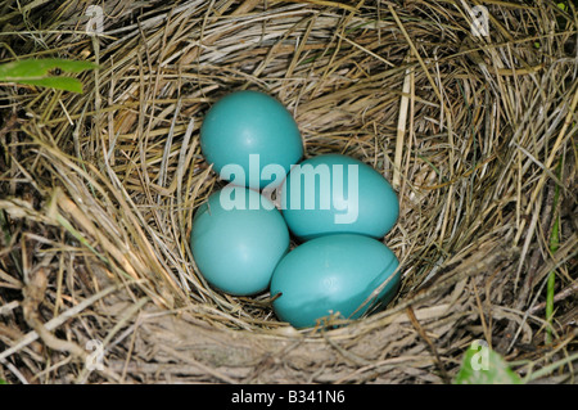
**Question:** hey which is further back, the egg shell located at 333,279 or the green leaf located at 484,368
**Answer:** The egg shell.

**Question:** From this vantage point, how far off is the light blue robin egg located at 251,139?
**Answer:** 20 centimeters.

